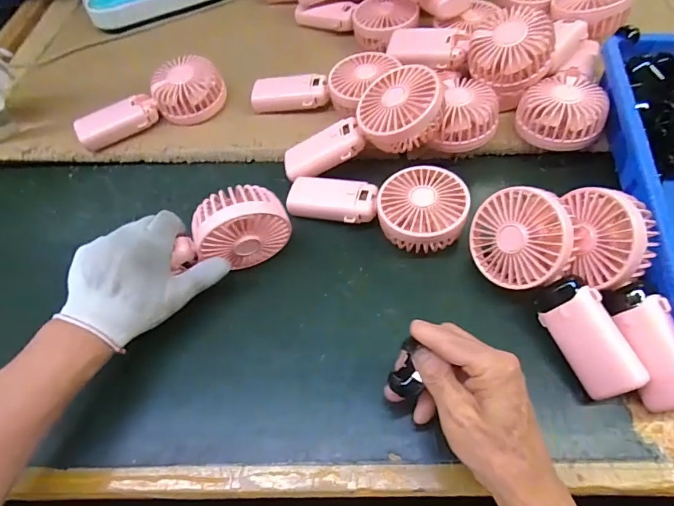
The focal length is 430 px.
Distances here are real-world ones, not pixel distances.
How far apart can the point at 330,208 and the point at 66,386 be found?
271 millimetres

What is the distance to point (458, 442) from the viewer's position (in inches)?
10.77

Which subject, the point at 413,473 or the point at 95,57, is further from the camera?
the point at 95,57

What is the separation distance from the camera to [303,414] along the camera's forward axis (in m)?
0.358

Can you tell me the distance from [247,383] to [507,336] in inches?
9.26

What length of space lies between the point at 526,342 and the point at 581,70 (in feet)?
1.074

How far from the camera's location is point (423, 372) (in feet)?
0.985

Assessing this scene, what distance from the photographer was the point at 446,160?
0.496m

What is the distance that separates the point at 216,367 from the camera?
1.268 ft

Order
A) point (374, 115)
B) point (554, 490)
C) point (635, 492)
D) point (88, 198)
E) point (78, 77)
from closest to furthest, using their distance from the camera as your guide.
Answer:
1. point (554, 490)
2. point (635, 492)
3. point (374, 115)
4. point (88, 198)
5. point (78, 77)

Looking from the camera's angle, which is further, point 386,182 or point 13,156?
point 13,156

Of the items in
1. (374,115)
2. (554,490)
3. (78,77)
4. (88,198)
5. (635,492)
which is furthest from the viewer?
(78,77)

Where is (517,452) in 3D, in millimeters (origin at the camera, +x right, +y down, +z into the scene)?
(109, 121, 258)

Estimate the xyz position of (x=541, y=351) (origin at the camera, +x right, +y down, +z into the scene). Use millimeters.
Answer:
(176, 84, 366)

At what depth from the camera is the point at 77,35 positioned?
65.5 centimetres

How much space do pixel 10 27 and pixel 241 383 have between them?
72.4 centimetres

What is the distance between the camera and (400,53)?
50.8 centimetres

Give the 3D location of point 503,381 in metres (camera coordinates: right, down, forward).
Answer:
(0.105, 0.081, 0.267)

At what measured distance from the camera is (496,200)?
38.2 centimetres

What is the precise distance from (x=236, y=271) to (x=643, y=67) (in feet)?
1.540

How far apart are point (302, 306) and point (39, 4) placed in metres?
0.740

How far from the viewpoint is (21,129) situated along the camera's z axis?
1.807 feet

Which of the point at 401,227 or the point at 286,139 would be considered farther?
the point at 286,139
